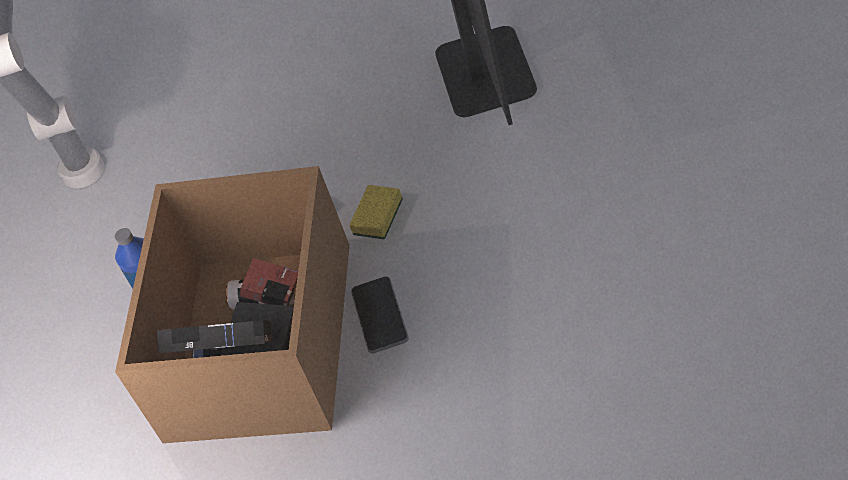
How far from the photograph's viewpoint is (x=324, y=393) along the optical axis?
7.619 feet

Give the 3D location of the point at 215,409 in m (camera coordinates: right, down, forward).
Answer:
(-0.343, 0.279, 2.309)

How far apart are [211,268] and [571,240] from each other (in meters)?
0.676

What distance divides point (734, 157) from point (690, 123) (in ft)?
0.394

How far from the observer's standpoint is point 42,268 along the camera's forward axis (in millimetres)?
2725

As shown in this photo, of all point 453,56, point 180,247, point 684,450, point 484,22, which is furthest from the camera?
point 453,56

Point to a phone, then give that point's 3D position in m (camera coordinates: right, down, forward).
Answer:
(379, 315), at (-0.078, 0.133, 2.469)

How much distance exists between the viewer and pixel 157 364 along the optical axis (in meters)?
2.227

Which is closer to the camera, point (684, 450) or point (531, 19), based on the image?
point (684, 450)

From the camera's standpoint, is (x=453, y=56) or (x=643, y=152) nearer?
(x=643, y=152)

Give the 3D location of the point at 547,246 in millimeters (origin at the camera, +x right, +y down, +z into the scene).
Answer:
(220, 12, 2500)

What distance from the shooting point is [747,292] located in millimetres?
2348

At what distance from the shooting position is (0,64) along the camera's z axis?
96.68 inches

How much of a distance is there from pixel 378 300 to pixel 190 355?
1.152 feet

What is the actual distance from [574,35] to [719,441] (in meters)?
0.986

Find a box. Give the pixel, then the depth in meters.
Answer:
[269,283], 2.453 meters

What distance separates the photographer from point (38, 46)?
3172 millimetres

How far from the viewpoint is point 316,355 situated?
2.297 m

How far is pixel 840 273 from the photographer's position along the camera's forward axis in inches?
91.88
